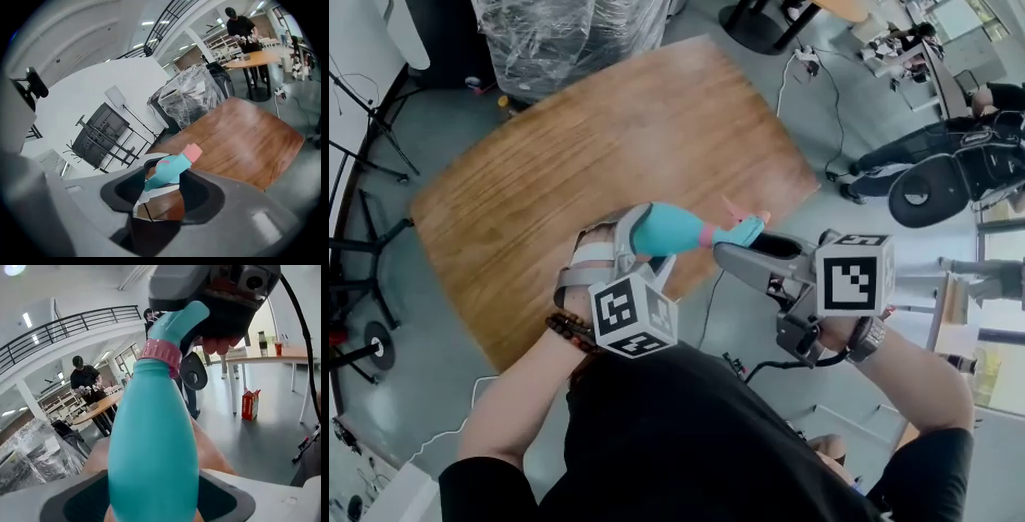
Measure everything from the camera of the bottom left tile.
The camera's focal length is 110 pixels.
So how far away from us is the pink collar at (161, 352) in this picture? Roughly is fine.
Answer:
Approx. 7 centimetres
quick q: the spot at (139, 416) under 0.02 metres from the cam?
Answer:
No
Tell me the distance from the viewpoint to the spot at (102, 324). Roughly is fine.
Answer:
Approx. 355 centimetres
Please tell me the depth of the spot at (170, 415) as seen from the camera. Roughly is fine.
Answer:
Approx. 6 centimetres
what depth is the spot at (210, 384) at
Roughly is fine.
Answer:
Approx. 262 centimetres
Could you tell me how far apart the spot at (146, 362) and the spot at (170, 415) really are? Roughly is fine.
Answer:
Approx. 3 centimetres
